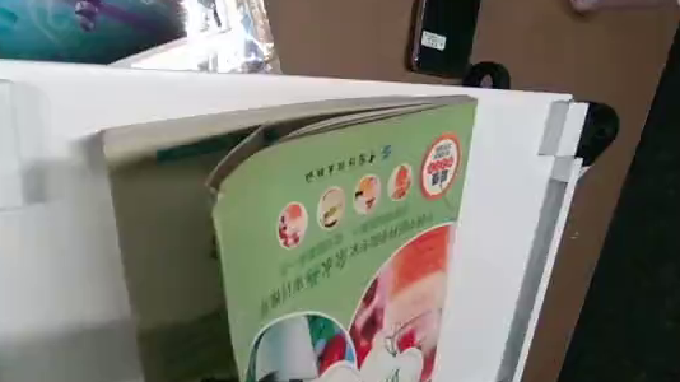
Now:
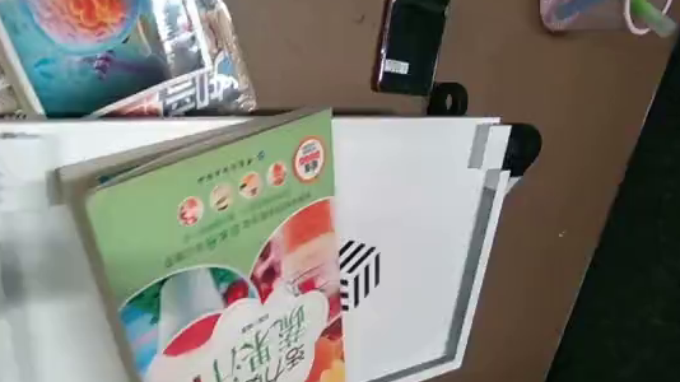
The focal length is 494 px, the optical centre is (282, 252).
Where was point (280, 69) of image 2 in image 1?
[307, 37]
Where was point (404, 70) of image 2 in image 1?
[441, 46]
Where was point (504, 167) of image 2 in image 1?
[578, 154]
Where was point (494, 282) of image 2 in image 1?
hidden
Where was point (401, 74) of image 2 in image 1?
[438, 50]
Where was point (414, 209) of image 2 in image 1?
[484, 207]
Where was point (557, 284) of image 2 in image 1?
[567, 290]
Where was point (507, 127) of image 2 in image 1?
[584, 106]
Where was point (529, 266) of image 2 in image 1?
hidden
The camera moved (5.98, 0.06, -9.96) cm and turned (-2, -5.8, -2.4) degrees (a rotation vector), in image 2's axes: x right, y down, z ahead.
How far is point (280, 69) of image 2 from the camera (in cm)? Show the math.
Same point in image 1: (307, 37)
Lens distortion: small
With the camera's turn undone = (307, 37) rotated by (2, 5.8, 2.4) degrees = (368, 16)
Parallax in x = 368 - 280 = 88 px
Pixels from centre = 368 - 282 = 86 px
Depth = (focal length * move right - pixels from centre * move ahead) / parallax = (494 * 5.98 - 86 * (-9.96)) / 88 = (2954.12 - (-856.56)) / 88 = 3810.68 / 88 = 43.3 cm
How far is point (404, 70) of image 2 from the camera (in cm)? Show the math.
Same point in image 1: (441, 46)
Lens distortion: small
With the camera's turn undone = (441, 46) rotated by (2, 5.8, 2.4) degrees = (511, 25)
Parallax in x = 511 - 404 = 107 px
Pixels from centre = 511 - 282 = 229 px
Depth = (focal length * move right - pixels from centre * move ahead) / parallax = (494 * 5.98 - 229 * (-9.96)) / 107 = (2954.12 - (-2280.84)) / 107 = 5234.96 / 107 = 48.9 cm
